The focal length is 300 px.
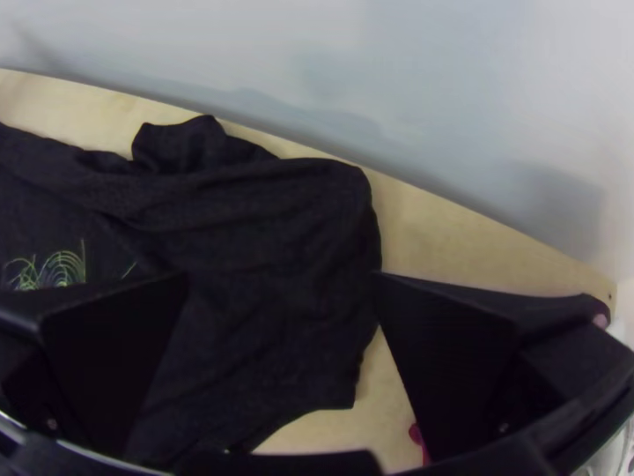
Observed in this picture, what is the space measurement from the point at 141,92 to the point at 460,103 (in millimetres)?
357

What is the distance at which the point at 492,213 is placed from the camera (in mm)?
323

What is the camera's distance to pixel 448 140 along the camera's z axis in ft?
0.811

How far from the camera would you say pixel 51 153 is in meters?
0.213

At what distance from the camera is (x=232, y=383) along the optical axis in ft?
0.623

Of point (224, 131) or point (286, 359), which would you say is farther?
point (224, 131)

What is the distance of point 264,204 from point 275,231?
22 mm

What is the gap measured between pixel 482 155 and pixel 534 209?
0.116 m

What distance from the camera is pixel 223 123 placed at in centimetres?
24.2

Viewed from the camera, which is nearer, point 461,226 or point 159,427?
point 159,427

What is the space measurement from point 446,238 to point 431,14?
16.7 cm

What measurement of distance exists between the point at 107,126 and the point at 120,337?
27.2cm

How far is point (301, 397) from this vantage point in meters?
0.191

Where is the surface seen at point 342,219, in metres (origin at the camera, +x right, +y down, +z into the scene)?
(0.018, -0.014, 0.220)

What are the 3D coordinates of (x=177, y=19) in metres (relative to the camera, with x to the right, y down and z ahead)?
(-0.117, -0.187, 0.190)

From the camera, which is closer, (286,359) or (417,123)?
(286,359)

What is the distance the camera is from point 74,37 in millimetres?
216

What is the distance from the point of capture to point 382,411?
0.639 ft

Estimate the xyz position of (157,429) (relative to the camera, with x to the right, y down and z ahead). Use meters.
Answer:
(-0.114, 0.152, 0.173)

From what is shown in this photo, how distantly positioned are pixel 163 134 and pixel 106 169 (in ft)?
0.205

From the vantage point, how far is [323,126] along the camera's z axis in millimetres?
284
